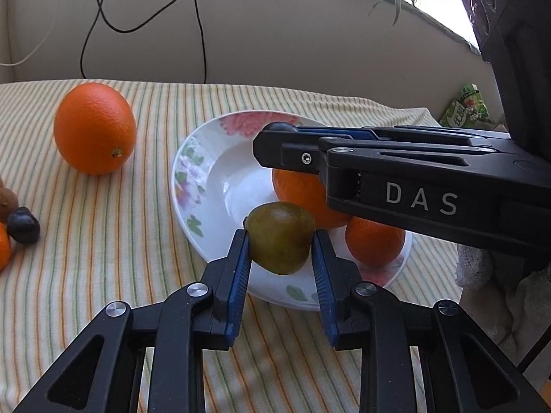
[request] Printed on a clear overhead transparency and flipped over, which side of the large orange at <95, 123> would the dull olive-green fruit at <281, 229> show up on, left or right?
[reply] Left
[request] Would it be a mistake to say the dull olive-green fruit at <281, 229> is smaller than the large orange at <95, 123>?
[reply] No
[request] If a short strip of tape had to go all the way around its width, which is it more likely to reach around, the large orange at <95, 123> or the dull olive-green fruit at <281, 229>?
[reply] The dull olive-green fruit
[request] A point further along the ray from the large orange at <95, 123> past the dull olive-green fruit at <281, 229> lies on which side of the dull olive-green fruit at <281, 229>, left or right?
[reply] Right
